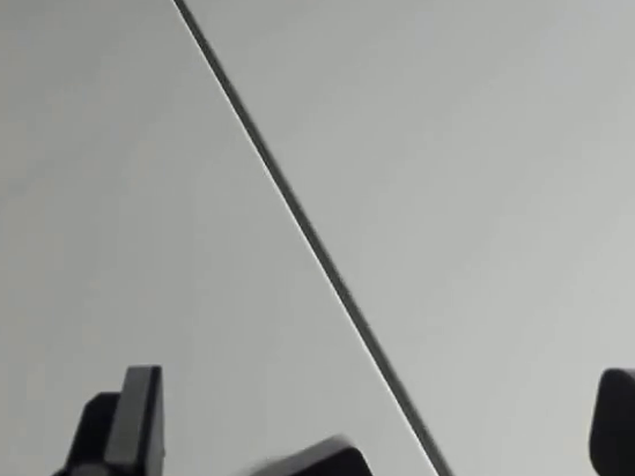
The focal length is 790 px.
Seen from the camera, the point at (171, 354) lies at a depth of 19.2 inches.
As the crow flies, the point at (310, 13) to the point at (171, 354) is 10.9 inches.
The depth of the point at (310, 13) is 23.6 inches.
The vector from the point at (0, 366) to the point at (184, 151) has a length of 7.6 inches.
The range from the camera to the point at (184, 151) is 21.8 inches.
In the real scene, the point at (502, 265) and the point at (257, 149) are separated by 7.1 inches, point to point.
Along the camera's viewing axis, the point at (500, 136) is 21.1 inches out.
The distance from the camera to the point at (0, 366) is 19.5 inches.
